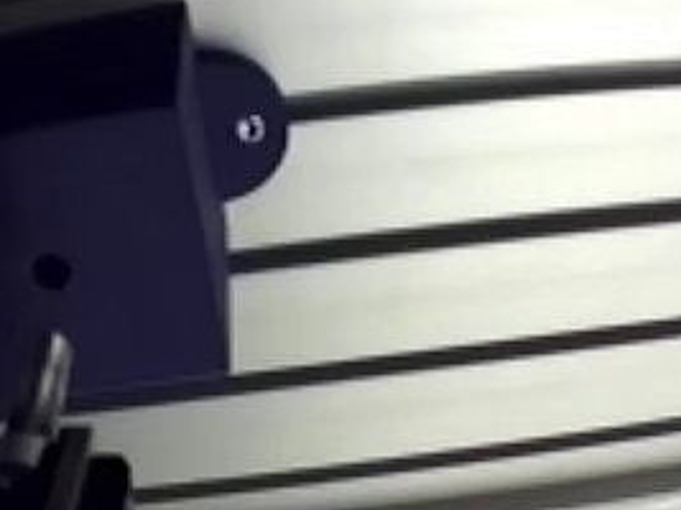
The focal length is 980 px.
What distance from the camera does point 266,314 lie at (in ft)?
1.054

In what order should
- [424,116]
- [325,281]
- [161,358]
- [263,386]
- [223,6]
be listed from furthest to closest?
[263,386] → [325,281] → [424,116] → [223,6] → [161,358]

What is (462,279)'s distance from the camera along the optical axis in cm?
32.2

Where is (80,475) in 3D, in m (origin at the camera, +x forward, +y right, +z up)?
(0.151, -0.042, -0.035)

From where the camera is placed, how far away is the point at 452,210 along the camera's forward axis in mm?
306

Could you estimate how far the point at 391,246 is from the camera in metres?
0.315

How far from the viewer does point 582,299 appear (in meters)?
0.332

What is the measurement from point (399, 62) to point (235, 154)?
5.4 centimetres

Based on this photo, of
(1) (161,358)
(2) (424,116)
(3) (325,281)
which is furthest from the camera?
(3) (325,281)

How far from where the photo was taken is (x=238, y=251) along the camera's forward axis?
0.310 m

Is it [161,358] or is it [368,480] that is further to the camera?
[368,480]

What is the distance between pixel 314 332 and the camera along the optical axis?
327 millimetres

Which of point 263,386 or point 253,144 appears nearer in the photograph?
point 253,144

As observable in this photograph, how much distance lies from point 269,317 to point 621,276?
0.122 metres

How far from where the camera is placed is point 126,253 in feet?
0.720

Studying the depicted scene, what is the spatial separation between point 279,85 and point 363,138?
0.031 m

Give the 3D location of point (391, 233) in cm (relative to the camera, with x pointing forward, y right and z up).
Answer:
(31.7, 1.6, 0.7)

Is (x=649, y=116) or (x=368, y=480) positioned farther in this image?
(x=368, y=480)

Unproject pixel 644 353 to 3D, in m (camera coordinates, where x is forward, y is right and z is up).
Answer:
(0.350, 0.113, -0.034)

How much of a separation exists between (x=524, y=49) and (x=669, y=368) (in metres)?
0.145

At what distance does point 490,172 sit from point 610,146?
0.040m

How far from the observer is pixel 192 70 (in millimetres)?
240

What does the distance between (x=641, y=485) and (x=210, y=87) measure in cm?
24.4
